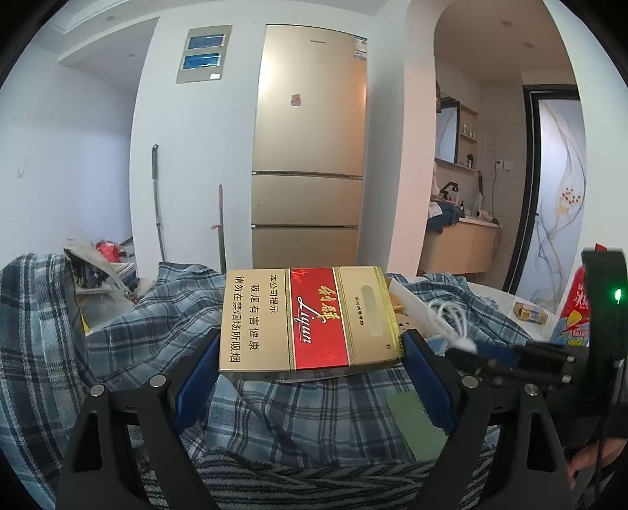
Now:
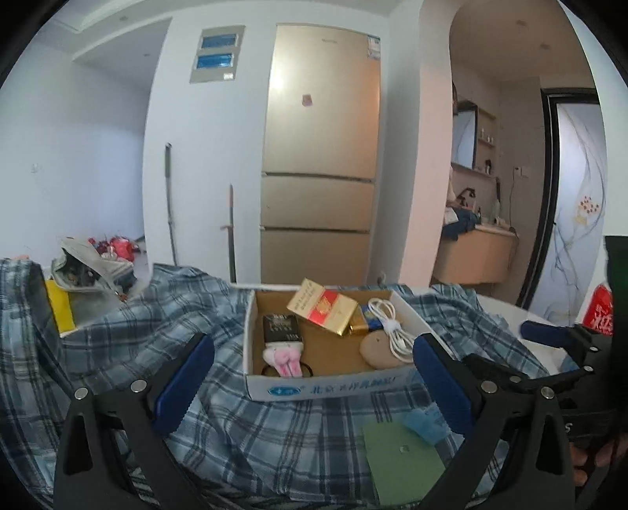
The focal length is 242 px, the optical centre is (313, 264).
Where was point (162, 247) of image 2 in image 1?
[151, 249]
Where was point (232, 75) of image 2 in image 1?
[218, 76]
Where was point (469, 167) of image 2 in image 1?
[452, 162]
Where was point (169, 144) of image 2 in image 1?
[156, 145]
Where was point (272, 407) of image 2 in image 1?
[302, 388]
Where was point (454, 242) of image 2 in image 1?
[439, 234]
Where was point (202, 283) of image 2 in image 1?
[210, 279]
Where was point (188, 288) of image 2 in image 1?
[197, 285]
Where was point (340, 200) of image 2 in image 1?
[329, 197]
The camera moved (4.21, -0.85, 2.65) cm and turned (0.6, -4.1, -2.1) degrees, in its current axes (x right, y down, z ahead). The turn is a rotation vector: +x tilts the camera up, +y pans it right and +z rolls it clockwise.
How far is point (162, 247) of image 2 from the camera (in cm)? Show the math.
Same point in image 1: (151, 249)
Lens distortion: too large to triangulate
Estimated depth ≈ 153.7 cm
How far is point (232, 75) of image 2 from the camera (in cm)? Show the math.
Same point in image 1: (218, 76)
Lens distortion: too large to triangulate
Estimated depth ≈ 118.5 cm
